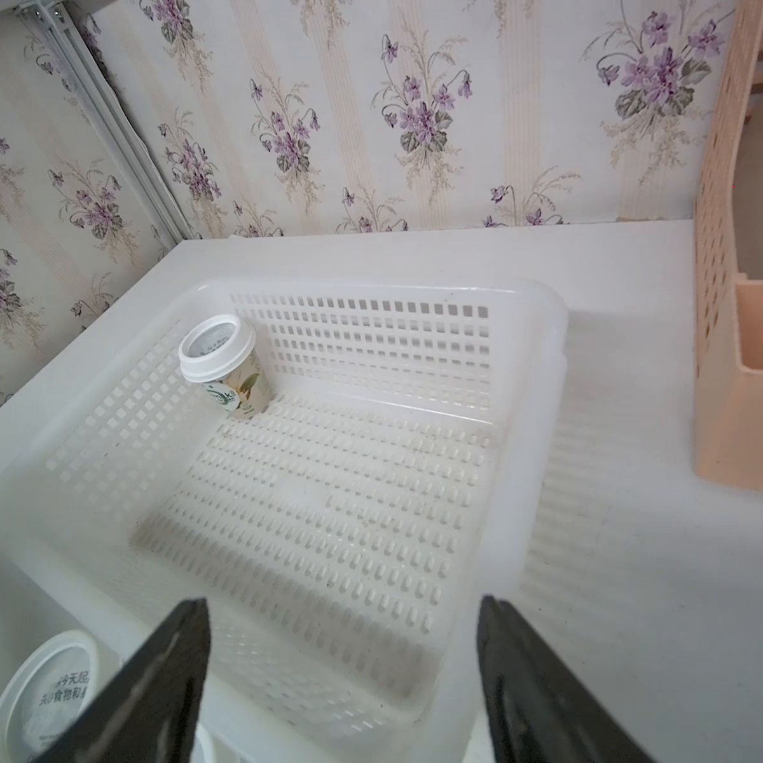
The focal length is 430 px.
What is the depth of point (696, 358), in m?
0.313
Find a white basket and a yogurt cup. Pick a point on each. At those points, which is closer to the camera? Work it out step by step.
White basket: at (341, 515), depth: about 32.3 cm
Yogurt cup: at (219, 364), depth: about 37.5 cm
Comparison: 32.3 < 37.5
Closer to the camera: white basket
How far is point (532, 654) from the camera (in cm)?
7.5
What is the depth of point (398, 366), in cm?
36.0
